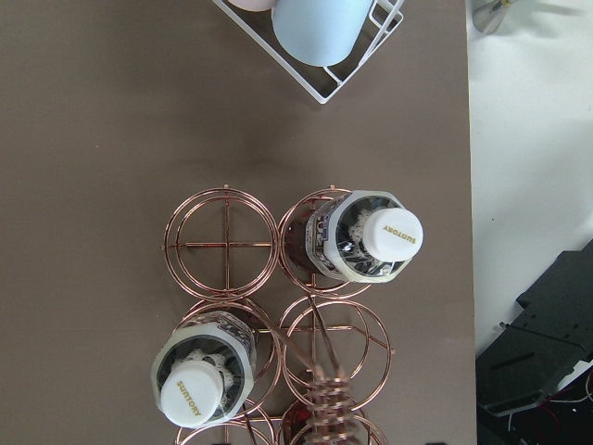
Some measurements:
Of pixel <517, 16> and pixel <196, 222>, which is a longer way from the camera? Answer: That's pixel <517, 16>.
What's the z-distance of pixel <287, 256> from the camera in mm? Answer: Somewhere near 442 millimetres.
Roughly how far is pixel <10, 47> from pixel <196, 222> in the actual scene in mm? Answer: Around 256 millimetres.
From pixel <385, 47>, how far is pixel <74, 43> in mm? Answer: Around 328 millimetres, point to point.
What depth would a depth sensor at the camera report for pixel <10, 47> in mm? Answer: 430 millimetres or so.
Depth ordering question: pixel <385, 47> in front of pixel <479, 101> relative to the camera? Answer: Yes.
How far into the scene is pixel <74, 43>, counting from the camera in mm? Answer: 438 millimetres.
